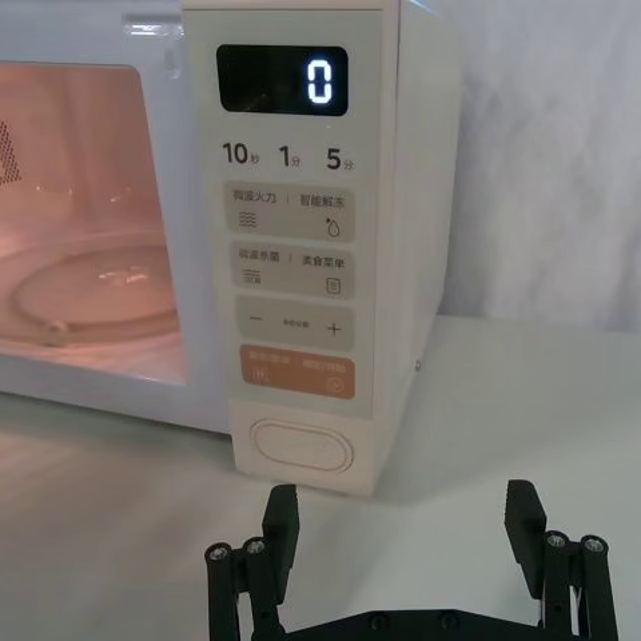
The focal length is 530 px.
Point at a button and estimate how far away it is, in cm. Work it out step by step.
Pixel: (290, 444)
Edges: (251, 436), (353, 455)
Size in the image = sqrt((353 - 251)^2 + (455 - 436)^2) = 104 px
Real size ≈ 5.6 cm
Distance from the camera = focal length * real size / size in the image = 530 * 5.6 / 104 = 28.5 cm
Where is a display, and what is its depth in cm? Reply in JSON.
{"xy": [302, 80], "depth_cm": 19.7}
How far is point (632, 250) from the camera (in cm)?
54.0
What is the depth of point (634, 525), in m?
0.289
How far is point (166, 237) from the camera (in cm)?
24.1
